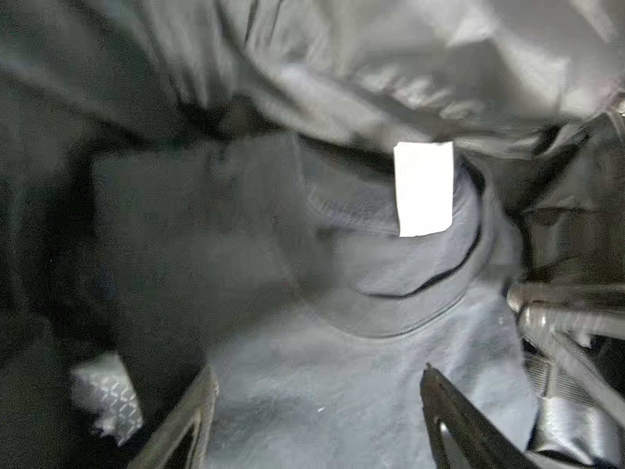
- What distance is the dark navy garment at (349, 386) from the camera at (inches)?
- Approximately 5.2 inches.
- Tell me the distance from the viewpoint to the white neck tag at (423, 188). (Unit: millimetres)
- Approximately 144 millimetres.
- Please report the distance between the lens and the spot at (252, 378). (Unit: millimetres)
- Approximately 107 millimetres.
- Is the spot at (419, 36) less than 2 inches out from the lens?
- No.
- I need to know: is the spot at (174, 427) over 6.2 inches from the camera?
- No.
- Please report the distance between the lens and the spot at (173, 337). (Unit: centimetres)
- Approximately 9.2 centimetres.
